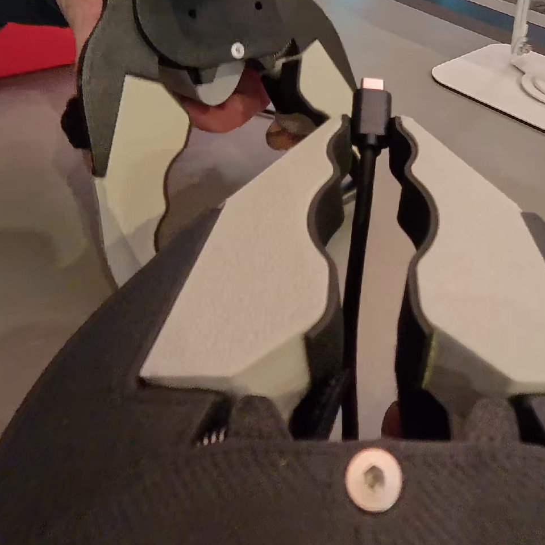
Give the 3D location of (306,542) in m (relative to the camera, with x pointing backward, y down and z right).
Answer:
(-0.053, 0.025, 0.004)

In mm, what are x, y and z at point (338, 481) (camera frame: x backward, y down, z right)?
(-56, 21, 8)

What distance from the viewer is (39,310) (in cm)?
23.1

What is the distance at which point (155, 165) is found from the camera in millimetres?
193

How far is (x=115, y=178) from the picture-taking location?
0.187 metres

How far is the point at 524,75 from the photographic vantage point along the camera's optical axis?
38.0cm

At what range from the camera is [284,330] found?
0.246ft

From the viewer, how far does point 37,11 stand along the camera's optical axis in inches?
9.04

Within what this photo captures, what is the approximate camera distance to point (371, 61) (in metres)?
0.413

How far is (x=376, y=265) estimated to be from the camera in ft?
0.790

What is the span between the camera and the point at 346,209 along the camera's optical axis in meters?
0.269
